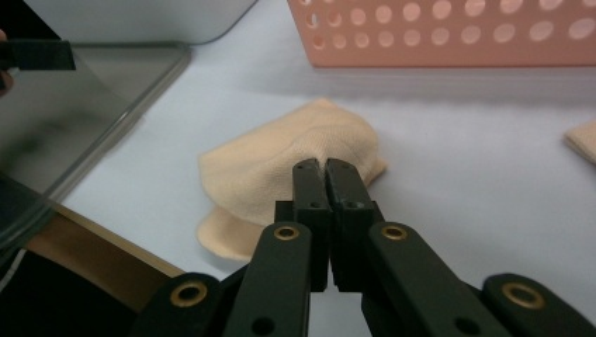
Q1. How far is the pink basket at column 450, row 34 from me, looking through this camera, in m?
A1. 0.168 meters

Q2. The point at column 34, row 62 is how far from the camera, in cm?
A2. 24.0 centimeters

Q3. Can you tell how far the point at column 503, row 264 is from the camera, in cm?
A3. 11.3 centimeters

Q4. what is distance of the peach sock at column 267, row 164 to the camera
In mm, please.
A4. 129 millimeters

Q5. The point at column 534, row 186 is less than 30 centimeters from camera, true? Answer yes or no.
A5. yes

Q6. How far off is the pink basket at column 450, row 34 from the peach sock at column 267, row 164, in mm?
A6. 128 millimeters

